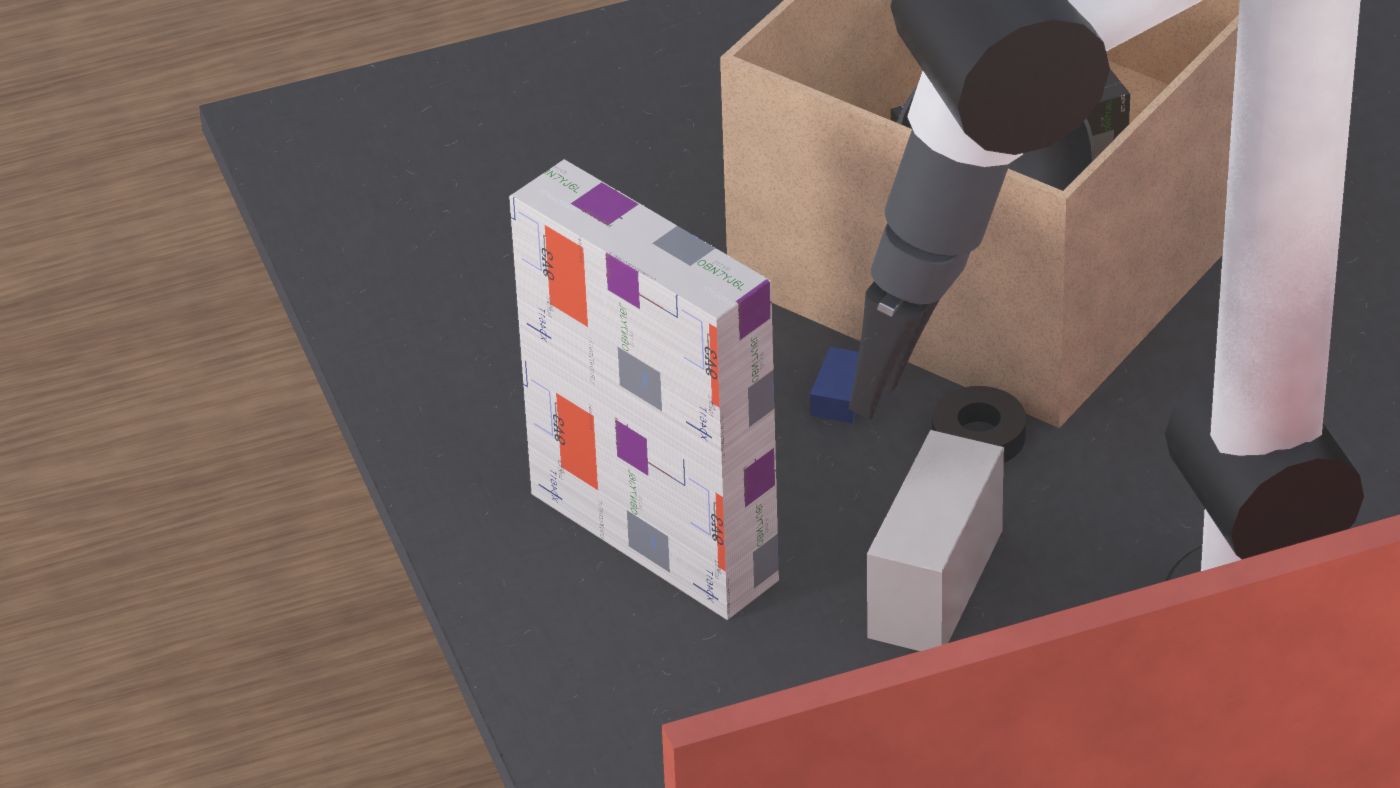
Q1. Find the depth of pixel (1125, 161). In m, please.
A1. 3.34 m.

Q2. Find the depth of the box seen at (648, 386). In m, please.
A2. 3.20 m.

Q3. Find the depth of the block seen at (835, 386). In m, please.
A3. 3.44 m.

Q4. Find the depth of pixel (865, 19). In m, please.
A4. 3.57 m.

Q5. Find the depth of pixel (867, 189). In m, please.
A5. 3.40 m.

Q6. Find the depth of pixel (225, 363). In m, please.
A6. 4.67 m.

